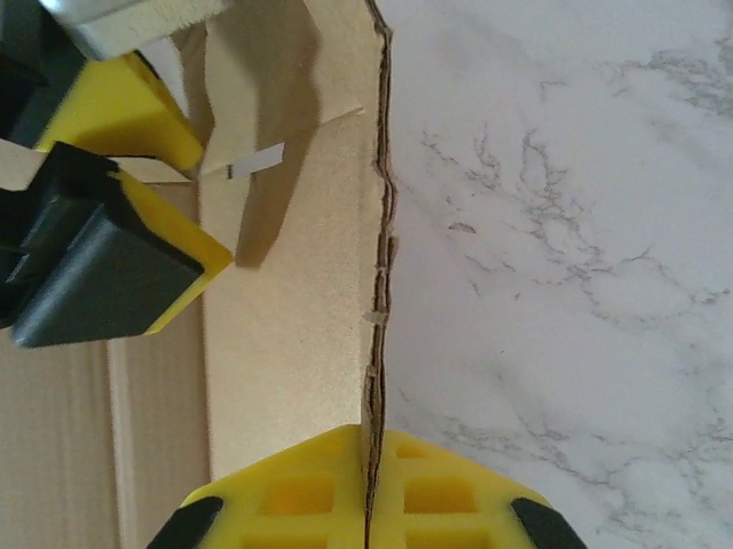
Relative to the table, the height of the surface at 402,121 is 0.0 inches.
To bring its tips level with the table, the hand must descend 5.9 inches.
